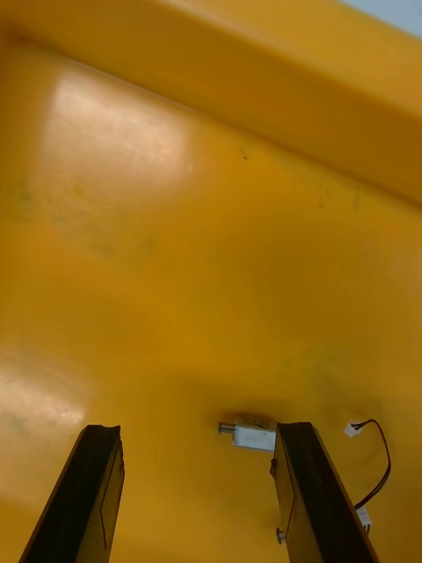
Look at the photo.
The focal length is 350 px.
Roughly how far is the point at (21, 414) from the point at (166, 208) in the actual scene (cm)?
12.6cm.
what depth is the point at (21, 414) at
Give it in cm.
17.1cm.
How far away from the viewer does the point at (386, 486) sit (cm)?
17.6cm.
